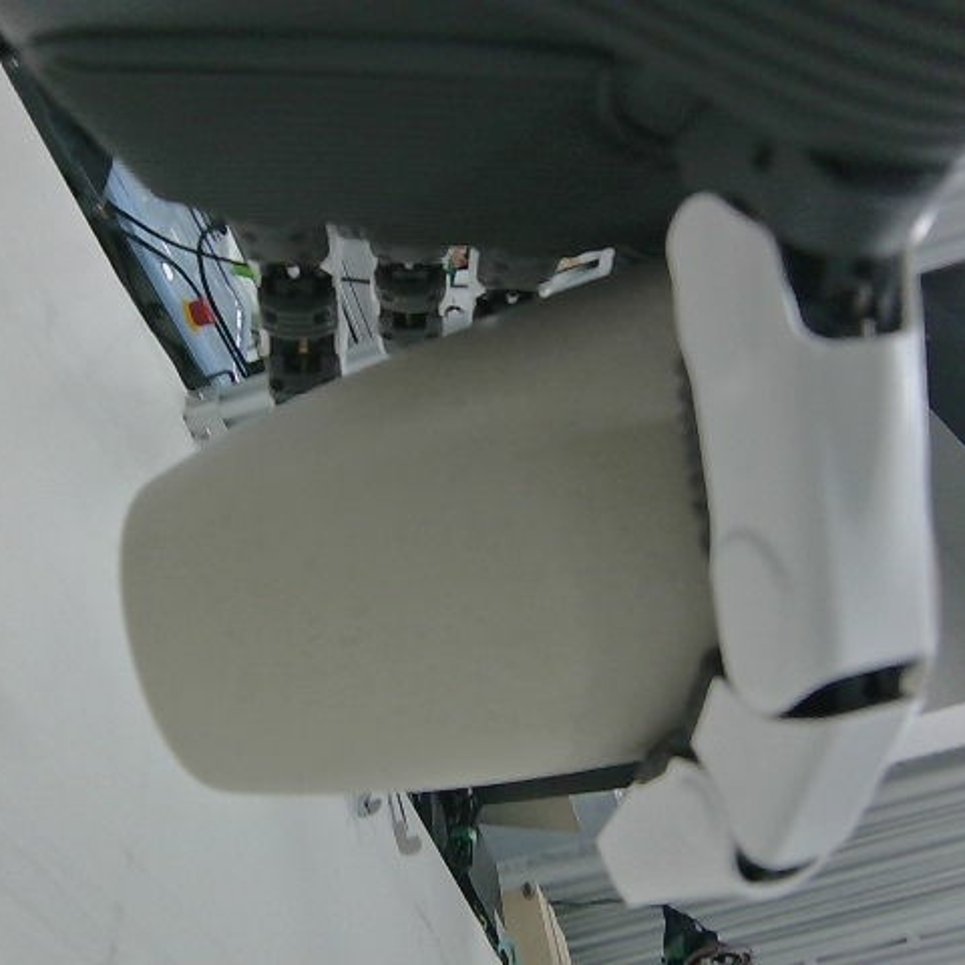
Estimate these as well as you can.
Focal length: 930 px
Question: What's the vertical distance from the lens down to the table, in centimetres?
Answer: 21.9 centimetres

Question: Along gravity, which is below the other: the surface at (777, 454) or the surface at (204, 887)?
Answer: the surface at (204, 887)

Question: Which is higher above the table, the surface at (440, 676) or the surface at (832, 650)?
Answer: the surface at (832, 650)

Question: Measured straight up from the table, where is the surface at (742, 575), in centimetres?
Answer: 23.4 centimetres

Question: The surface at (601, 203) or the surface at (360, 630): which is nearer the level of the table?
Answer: the surface at (360, 630)

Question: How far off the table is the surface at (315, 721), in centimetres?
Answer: 18.4 centimetres

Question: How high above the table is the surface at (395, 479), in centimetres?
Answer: 20.3 centimetres

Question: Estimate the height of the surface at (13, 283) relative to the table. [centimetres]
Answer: 0.0 centimetres

